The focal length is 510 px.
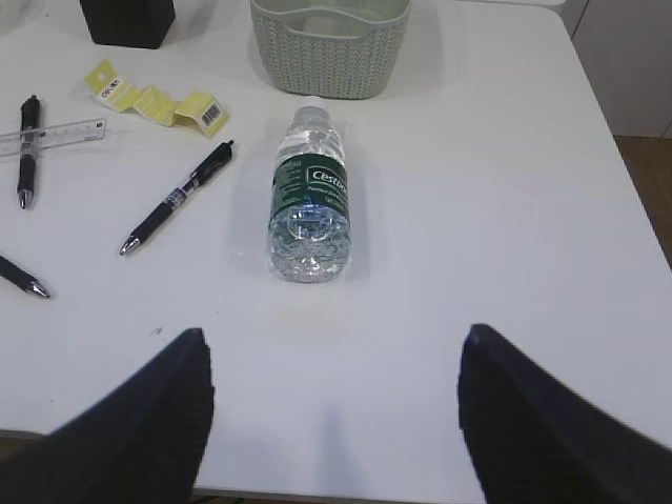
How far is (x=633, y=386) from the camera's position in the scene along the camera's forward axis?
35.6 centimetres

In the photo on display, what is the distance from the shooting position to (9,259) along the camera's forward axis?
39.5 centimetres

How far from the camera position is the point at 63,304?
0.375 m

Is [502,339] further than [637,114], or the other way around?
[637,114]

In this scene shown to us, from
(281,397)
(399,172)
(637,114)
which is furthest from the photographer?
(637,114)

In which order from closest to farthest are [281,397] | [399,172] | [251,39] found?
[281,397], [399,172], [251,39]

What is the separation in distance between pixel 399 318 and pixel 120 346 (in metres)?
0.195

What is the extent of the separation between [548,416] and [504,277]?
0.339 m

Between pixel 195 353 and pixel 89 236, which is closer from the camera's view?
pixel 195 353

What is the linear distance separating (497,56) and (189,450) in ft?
1.946

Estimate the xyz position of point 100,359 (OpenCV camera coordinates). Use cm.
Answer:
(-15.8, 7.2, 35.2)

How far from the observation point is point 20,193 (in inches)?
16.66

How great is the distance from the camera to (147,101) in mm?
498

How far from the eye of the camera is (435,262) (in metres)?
0.411

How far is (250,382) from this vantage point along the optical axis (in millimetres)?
347

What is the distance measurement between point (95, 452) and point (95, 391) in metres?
0.300

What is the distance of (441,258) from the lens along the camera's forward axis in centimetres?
41.4

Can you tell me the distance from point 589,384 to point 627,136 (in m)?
1.450

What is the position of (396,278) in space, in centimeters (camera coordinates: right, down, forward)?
(4.7, 2.0, 40.1)

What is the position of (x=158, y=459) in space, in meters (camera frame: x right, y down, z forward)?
(-0.029, 0.034, 0.087)

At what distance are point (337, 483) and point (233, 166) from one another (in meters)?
0.278

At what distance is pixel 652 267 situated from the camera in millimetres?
416

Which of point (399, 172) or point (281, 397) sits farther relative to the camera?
point (399, 172)
